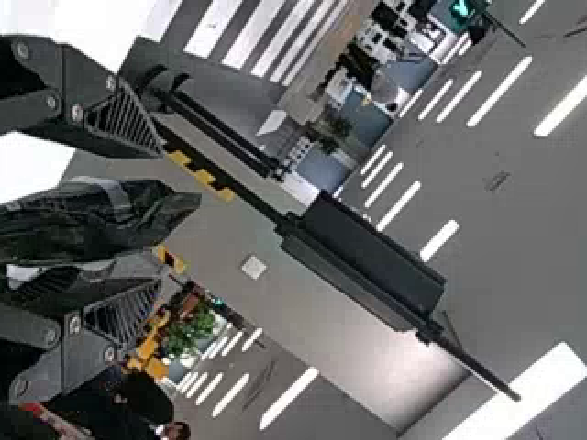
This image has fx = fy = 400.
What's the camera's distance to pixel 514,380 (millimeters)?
2151
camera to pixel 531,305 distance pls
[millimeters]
2462
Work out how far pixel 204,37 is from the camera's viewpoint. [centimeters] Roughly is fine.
247
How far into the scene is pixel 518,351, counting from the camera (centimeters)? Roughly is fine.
231
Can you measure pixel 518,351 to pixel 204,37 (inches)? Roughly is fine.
105
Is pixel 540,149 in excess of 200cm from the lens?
Yes
